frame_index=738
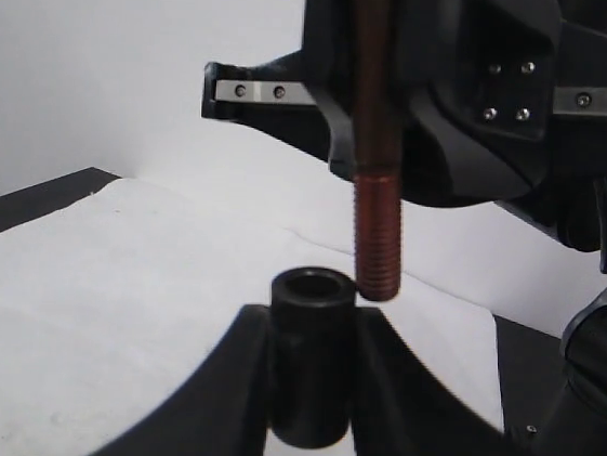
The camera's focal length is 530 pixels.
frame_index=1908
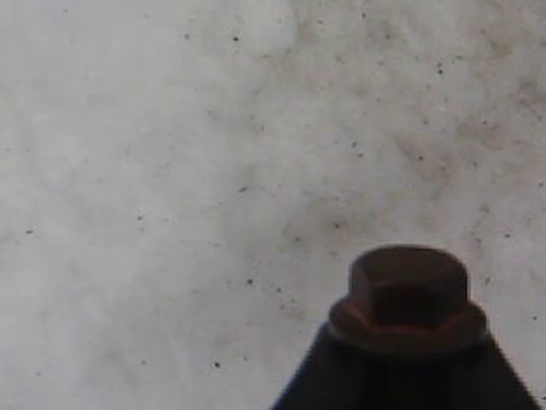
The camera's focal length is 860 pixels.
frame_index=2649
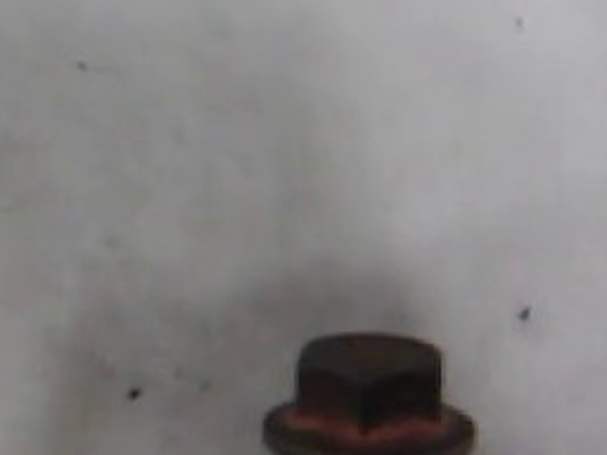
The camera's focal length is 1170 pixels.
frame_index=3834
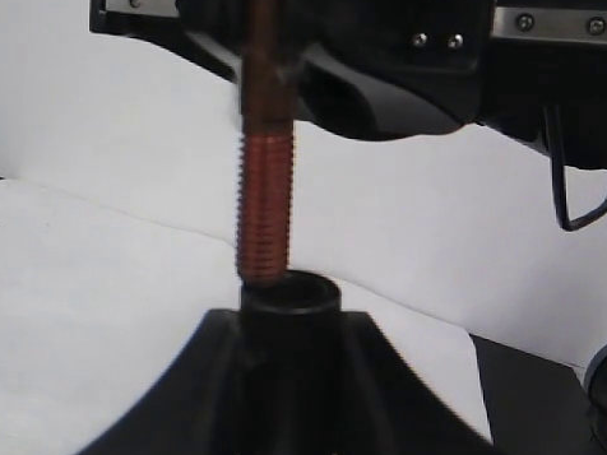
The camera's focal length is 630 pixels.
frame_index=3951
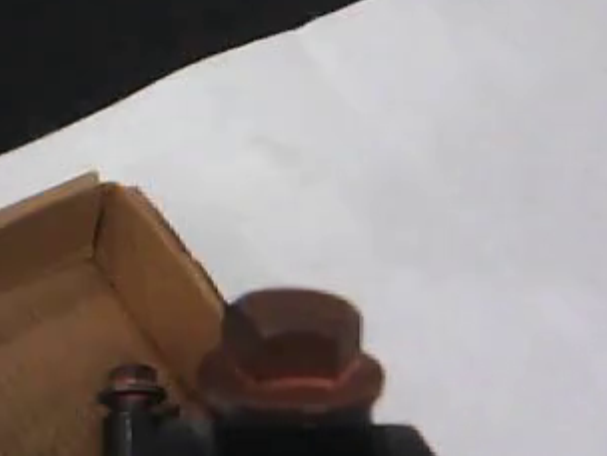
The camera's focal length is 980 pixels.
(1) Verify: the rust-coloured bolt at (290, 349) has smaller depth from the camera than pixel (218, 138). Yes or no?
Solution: yes
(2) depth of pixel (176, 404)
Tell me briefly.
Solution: About 294 mm from the camera.
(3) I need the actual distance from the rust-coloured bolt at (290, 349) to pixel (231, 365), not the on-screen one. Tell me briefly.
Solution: About 8 mm apart.
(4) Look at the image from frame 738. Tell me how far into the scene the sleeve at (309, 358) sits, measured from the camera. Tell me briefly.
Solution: Roughly 104 mm from the viewpoint.
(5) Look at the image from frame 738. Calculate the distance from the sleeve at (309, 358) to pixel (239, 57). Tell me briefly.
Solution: About 661 mm.
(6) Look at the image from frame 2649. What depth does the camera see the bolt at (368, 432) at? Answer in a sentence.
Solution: The camera is 100 mm from the bolt at (368, 432).
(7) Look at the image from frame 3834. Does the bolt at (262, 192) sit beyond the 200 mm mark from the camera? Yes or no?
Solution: no
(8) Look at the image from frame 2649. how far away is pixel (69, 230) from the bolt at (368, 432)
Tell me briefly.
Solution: About 47 mm.
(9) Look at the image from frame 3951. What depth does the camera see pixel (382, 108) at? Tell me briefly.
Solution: Depth: 399 mm.
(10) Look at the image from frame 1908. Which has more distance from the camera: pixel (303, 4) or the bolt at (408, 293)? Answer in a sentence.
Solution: The farther one is pixel (303, 4).
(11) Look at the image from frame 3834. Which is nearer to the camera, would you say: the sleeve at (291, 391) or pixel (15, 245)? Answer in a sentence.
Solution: That would be the sleeve at (291, 391).
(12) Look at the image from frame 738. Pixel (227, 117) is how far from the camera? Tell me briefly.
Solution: 179 mm, roughly.
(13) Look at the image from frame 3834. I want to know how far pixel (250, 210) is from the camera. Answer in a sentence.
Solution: Its depth is about 101 mm.
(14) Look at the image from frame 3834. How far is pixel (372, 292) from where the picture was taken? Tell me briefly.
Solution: Approximately 767 mm.
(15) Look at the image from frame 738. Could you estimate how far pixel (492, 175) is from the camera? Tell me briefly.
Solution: Maybe 131 mm.
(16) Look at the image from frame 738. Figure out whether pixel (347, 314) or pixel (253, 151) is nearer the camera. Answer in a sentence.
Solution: Pixel (347, 314) is nearer the lens.
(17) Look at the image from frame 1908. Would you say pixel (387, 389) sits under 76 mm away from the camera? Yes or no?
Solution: no
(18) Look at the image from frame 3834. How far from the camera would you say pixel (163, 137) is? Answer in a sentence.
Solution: I'd estimate 715 mm.
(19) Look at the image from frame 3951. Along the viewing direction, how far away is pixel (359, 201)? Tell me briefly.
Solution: Maybe 371 mm.
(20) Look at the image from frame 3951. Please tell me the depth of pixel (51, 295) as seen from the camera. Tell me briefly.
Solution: Depth: 305 mm.
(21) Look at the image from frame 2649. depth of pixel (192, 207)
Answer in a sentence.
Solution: It's 130 mm away.
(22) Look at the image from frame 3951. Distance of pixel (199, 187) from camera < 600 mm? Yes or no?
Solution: yes
